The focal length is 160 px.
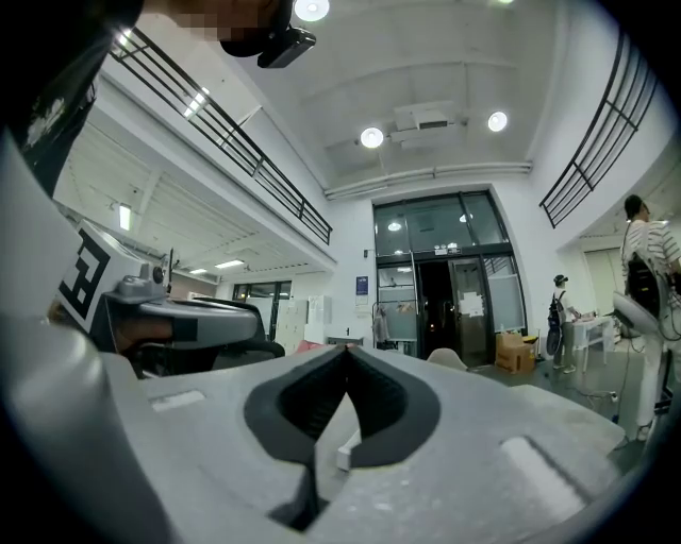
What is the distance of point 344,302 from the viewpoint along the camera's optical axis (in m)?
4.136

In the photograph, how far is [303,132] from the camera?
3711mm

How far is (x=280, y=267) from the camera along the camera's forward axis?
5158mm

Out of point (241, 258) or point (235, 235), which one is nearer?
point (235, 235)

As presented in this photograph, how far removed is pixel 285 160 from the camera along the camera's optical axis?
337.4 cm

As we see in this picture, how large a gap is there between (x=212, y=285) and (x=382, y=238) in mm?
7731

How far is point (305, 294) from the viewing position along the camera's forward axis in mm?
4648

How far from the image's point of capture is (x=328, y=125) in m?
3.778

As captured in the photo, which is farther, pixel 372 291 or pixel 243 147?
pixel 372 291

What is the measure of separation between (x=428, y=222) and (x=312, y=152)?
4.105 m

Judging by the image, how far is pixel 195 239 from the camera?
10.635ft

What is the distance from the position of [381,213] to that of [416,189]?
1293 mm

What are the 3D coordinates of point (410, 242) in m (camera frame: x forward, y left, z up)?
(4.290, -1.887, 0.662)

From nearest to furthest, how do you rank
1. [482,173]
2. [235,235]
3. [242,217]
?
[242,217] < [235,235] < [482,173]

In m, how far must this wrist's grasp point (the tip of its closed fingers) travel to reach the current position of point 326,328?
4.043

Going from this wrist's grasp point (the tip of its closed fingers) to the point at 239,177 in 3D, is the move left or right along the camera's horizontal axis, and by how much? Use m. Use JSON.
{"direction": "left", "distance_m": 1.424}

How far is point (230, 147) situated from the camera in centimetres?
202.3

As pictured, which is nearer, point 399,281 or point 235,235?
point 235,235

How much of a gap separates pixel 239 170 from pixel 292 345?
397.9 cm

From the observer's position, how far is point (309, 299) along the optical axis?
411.7 cm

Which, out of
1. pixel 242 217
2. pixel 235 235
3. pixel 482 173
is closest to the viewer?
pixel 242 217

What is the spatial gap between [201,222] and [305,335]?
351.3 cm

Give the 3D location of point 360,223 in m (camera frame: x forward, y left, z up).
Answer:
(4.688, -0.519, 1.276)

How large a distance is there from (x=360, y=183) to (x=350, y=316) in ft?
12.623

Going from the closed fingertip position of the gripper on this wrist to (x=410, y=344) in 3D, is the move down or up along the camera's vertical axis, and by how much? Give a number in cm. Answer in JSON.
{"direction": "down", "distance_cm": 183.4}

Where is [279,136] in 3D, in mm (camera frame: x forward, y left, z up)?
(3158, 1549, 3180)

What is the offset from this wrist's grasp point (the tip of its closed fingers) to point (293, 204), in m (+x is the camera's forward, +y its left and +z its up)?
(3.260, 1.094, 1.430)
